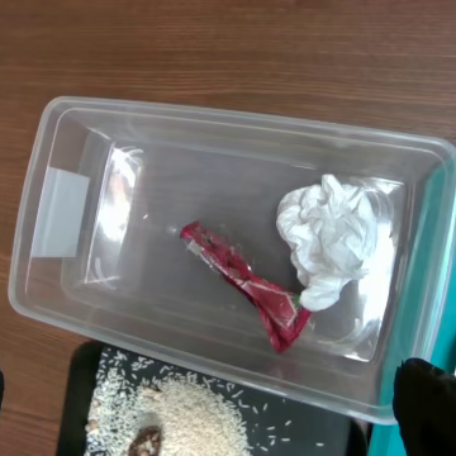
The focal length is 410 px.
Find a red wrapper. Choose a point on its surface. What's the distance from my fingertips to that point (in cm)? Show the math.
Where the fingertips would meet: pixel (196, 375), depth ~ 9.5 cm
Red wrapper: pixel (284, 317), depth ~ 35.4 cm
Forward = object depth - fingertip depth = 35.4 - 9.5 = 25.9 cm
Right of the fingertips ~ 7.3 cm
Down from the fingertips ~ 4.2 cm
Straight-line distance = sqrt(forward**2 + right**2 + down**2) = sqrt(25.9**2 + 7.3**2 + 4.2**2) = 27.2 cm
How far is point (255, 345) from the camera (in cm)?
38.0
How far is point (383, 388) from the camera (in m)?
0.340
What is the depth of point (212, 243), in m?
0.362
